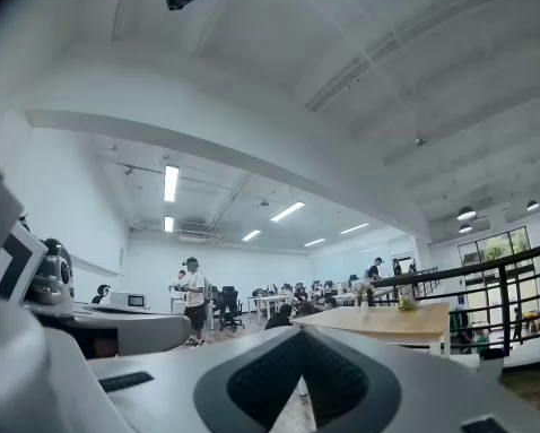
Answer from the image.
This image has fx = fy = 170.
Q1. Hey, which is nearer the camera, the point at 364,303 or pixel 254,207?
A1. the point at 364,303

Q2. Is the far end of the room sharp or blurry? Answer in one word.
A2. Blurry

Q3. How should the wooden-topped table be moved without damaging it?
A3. Clear everything off the top first, then lift it from both ends rather than dragging it.

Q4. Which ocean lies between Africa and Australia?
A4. the Indian Ocean

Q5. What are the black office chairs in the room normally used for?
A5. sitting at a desk

